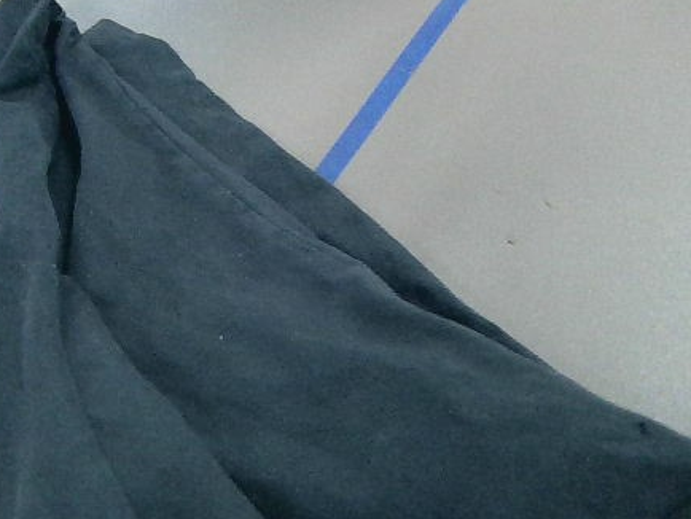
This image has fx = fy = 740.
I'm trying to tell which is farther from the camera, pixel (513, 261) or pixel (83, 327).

pixel (513, 261)

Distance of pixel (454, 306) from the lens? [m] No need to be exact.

0.25

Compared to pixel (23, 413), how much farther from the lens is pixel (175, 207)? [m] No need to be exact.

0.06

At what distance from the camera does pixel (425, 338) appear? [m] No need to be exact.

0.21

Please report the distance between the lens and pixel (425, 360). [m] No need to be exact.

0.20

